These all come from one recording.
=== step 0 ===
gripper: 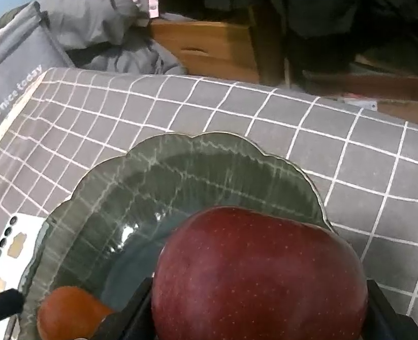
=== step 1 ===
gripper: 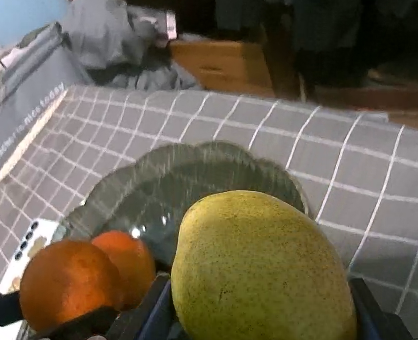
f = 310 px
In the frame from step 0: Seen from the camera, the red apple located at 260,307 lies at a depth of 0.073 meters.
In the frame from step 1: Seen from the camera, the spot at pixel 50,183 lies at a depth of 0.396 meters.
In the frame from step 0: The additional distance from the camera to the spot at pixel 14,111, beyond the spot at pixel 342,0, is 0.070 meters.
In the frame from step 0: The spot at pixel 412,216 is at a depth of 0.171 meters.
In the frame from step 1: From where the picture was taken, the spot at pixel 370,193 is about 0.204 meters away.
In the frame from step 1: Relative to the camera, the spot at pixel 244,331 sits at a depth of 0.075 meters.
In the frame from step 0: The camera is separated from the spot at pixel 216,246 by 0.086 meters.
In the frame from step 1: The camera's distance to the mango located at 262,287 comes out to 0.076 meters.
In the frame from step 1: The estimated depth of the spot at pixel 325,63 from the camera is 0.659 meters.
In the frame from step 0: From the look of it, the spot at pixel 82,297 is 0.190 meters from the camera.
